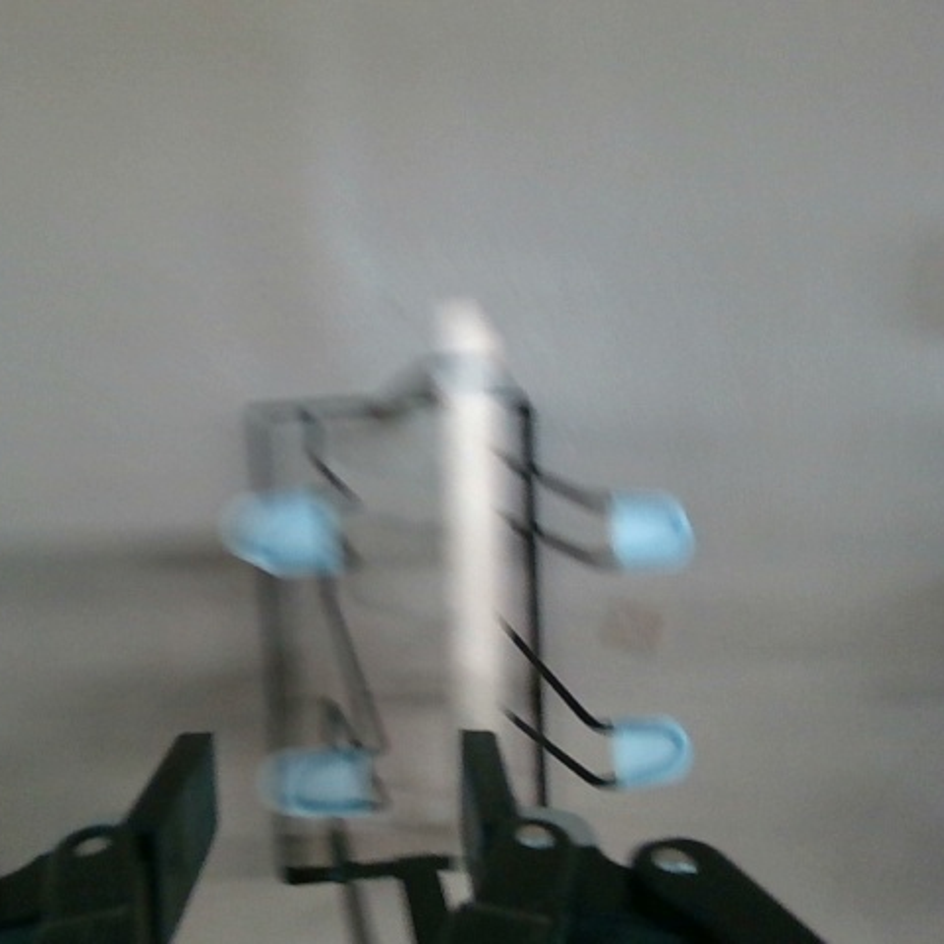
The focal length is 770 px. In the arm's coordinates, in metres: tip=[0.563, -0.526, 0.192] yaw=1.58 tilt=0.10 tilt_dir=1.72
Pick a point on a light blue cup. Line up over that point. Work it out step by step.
Light blue cup: pixel (286, 531)
Spot straight below the gripper: (322, 580)
Offset right in the image ≈ -0.017 m
Offset up in the image ≈ 0.027 m
Image right, in the arm's axes = (cos(yaw), sin(yaw)) = (cos(1.58), sin(1.58)) = (-0.009, 1.000)
Image up, in the arm's axes = (-sin(yaw), cos(yaw)) = (-1.000, -0.009)
Move = offset right × image right + offset up × image up = -0.017 × (-0.009, 1.000) + 0.027 × (-1.000, -0.009) = (-0.027, -0.017) m
Goal = tip + move = (0.563, -0.526) + (-0.027, -0.017) = (0.536, -0.543) m
Distance to move = √((-0.027)² + (-0.017)²) = 0.032 m
Lined up before moving (within 0.02 m)? 0.032 ≥ 0.02, so no
